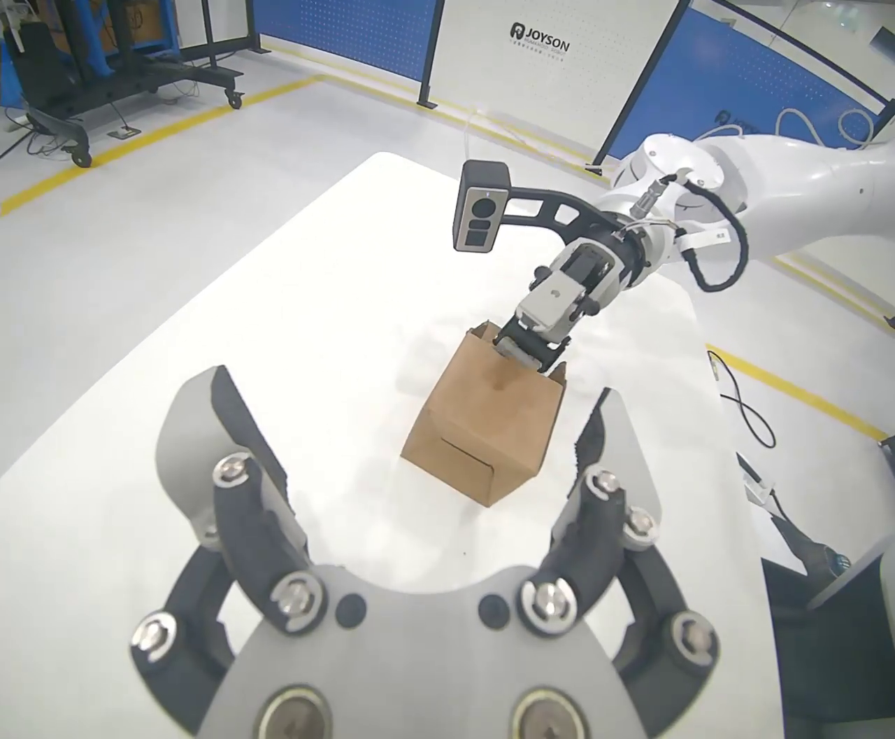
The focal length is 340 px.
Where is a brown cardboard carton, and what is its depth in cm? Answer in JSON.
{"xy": [483, 430], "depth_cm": 20.4}
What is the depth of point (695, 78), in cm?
193.3
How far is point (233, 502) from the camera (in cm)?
6.7
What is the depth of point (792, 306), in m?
2.071
